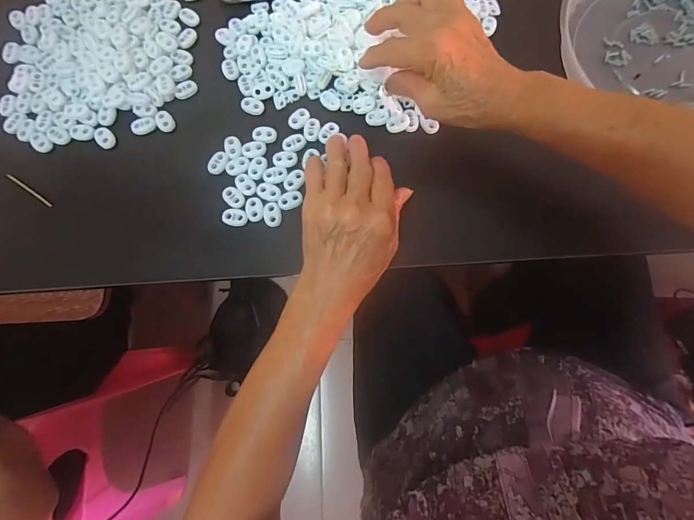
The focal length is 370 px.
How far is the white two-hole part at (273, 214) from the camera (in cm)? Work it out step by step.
Edge pixels: (272, 202), (272, 227)
Physical size ≈ 2.3 cm
Apparent size = 227 - 202 = 25 px
Depth = focal length × physical size / apparent size = 370 × 2.3 / 25 = 34.0 cm
